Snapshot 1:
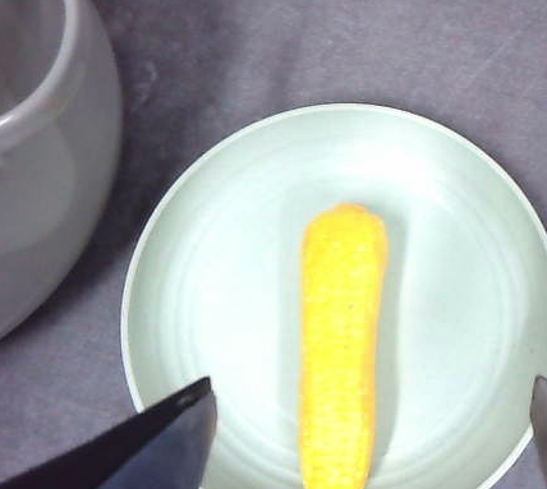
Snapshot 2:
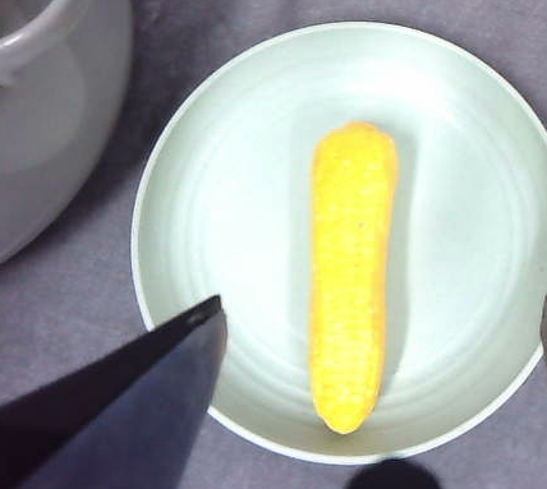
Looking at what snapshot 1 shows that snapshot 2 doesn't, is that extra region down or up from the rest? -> up
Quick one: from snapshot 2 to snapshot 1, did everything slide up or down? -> down
